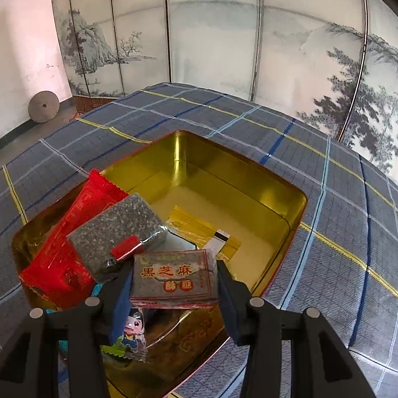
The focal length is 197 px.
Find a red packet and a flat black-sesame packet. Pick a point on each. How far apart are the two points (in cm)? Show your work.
Red packet: at (56, 253), depth ≈ 12.5 cm
Flat black-sesame packet: at (174, 275), depth ≈ 10.2 cm
Offset in the image plane ≈ 8.7 cm
Depth offset = 12.5 - 10.2 = 2.3 cm
Straight-line distance = sqrt(offset in the image plane^2 + depth offset^2) = sqrt(8.7^2 + 2.3^2) = 9.0 cm
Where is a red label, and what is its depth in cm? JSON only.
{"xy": [126, 248], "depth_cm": 11.2}
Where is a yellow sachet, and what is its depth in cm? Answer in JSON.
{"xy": [203, 227], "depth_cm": 17.1}
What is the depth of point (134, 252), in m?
0.113
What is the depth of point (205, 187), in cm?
23.5
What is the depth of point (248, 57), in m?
0.674
